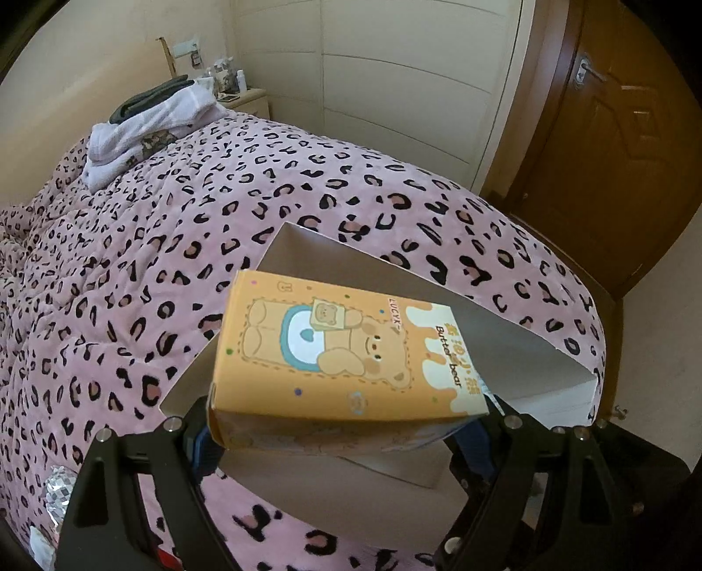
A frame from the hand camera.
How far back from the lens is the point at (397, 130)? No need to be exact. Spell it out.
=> ninety-four centimetres
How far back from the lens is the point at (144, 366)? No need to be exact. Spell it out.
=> twenty-five centimetres
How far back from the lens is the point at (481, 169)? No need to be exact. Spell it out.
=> eighty-one centimetres
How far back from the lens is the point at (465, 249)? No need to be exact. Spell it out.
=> thirty-five centimetres
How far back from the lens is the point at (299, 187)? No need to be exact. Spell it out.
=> forty-one centimetres
